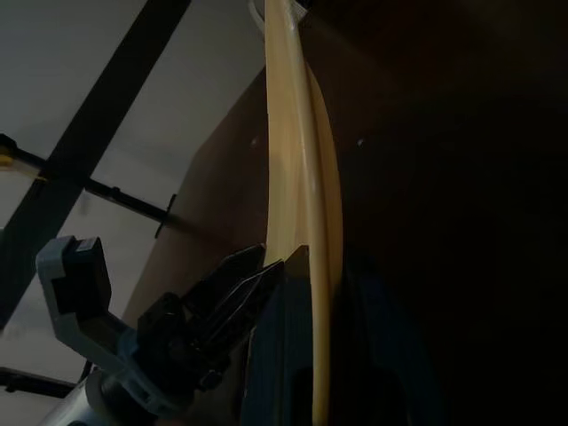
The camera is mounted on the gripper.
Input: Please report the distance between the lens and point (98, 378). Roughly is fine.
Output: From the lens, point (98, 378) is about 23 cm away.
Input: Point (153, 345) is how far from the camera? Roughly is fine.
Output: In this image, the depth of point (153, 345) is roughly 21 cm.
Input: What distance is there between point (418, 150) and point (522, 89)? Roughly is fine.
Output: The distance from point (418, 150) to point (522, 89) is 6 cm.
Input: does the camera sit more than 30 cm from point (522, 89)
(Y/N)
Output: N.
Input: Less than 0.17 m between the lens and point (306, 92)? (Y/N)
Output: Y.
